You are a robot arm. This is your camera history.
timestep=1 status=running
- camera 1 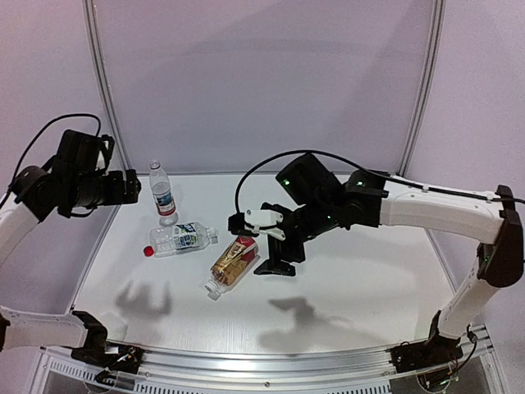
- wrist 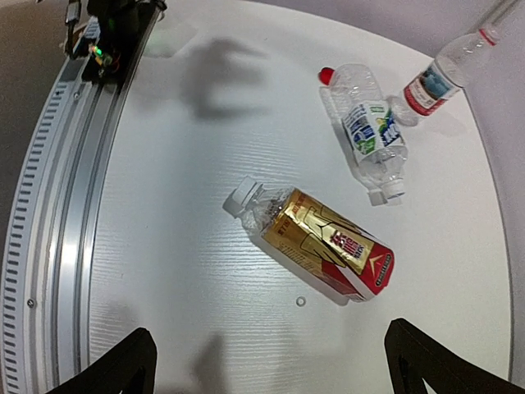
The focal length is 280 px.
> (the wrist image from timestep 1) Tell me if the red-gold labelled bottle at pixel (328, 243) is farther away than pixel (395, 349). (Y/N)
Y
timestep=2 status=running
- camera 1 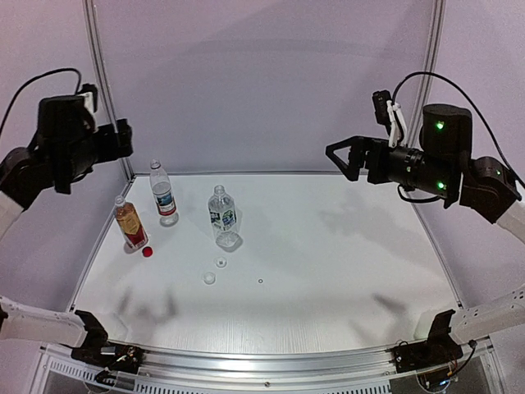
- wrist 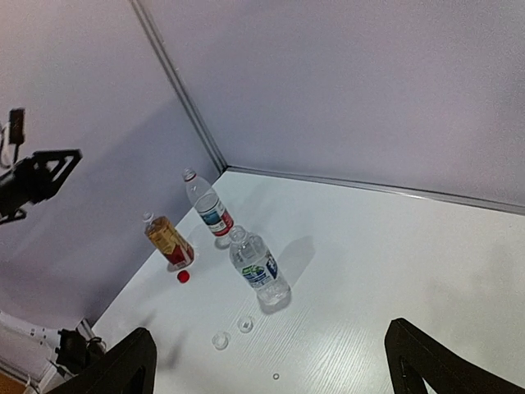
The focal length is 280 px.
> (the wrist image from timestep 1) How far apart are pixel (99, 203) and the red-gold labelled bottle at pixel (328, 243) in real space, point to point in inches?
That's roughly 10.2 inches.
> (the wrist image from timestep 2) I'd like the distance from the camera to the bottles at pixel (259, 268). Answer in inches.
Around 18.8 inches.
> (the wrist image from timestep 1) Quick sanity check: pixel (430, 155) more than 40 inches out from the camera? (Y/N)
N
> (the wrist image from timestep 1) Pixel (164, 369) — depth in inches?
That's 10.0 inches.
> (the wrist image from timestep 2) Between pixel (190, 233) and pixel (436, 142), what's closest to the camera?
Closer: pixel (436, 142)
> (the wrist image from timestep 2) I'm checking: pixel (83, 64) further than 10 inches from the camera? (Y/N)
Y
